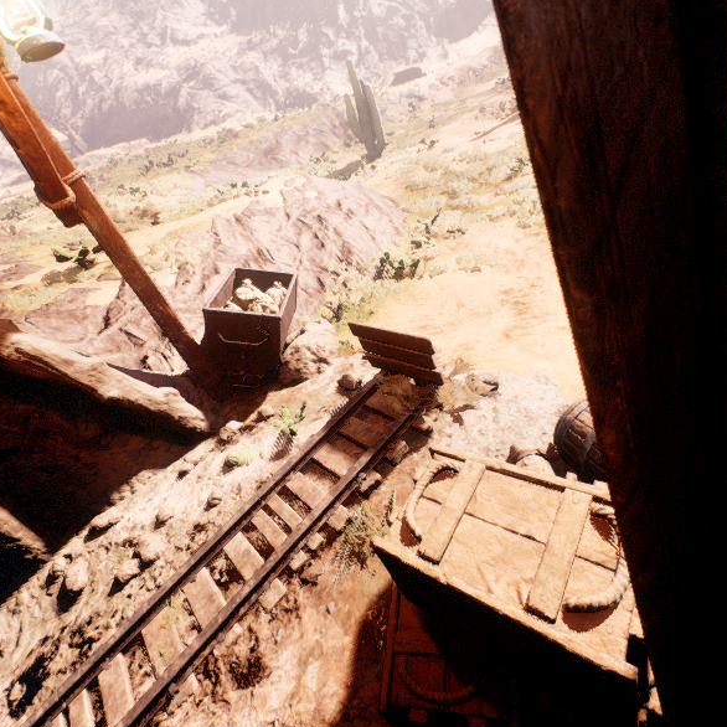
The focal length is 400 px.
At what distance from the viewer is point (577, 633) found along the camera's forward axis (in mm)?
1416

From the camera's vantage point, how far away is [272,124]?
28.5 metres

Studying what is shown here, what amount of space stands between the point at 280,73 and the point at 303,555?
173 feet

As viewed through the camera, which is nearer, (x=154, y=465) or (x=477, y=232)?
(x=154, y=465)

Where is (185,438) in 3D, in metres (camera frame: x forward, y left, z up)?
(5.26, 2.37, -0.99)

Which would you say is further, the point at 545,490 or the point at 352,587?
the point at 352,587

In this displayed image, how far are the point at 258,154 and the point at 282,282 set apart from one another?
67.3 ft

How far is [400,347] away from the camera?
4047mm

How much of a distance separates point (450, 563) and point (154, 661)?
9.14 feet

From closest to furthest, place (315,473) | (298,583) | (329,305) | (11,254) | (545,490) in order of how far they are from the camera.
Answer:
(545,490)
(298,583)
(315,473)
(329,305)
(11,254)

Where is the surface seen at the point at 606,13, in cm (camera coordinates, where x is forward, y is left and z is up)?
(41, -25, 36)

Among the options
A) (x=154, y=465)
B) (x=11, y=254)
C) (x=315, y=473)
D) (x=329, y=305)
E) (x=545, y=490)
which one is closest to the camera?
(x=545, y=490)

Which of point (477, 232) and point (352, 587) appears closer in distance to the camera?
point (352, 587)

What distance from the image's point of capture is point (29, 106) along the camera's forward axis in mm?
3532

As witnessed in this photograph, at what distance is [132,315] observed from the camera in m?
6.01

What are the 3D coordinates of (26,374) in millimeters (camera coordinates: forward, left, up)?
(3856, 3316, -100)

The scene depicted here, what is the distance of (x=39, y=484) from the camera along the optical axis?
4334mm

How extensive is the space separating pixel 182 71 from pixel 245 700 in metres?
61.4

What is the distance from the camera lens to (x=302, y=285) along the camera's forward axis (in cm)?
741

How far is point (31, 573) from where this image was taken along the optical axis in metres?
4.27

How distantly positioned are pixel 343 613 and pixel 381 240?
26.1ft

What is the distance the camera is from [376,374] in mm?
4777

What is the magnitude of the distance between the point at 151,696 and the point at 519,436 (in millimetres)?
3446
